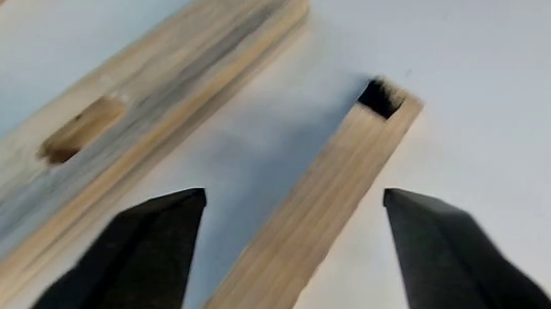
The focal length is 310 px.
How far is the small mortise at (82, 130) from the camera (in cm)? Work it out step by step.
Physical span ≈ 1.2 cm
Opposite edges: (73, 119), (91, 142)
Span in the image = √((91 - 73)² + (142 - 119)²) = 29 px
Depth = focal length · physical span / span in the image = 310 · 1.2 / 29 = 12.8 cm
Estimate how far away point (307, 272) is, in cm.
11.3
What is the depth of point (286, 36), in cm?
15.8
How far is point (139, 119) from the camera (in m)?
0.12
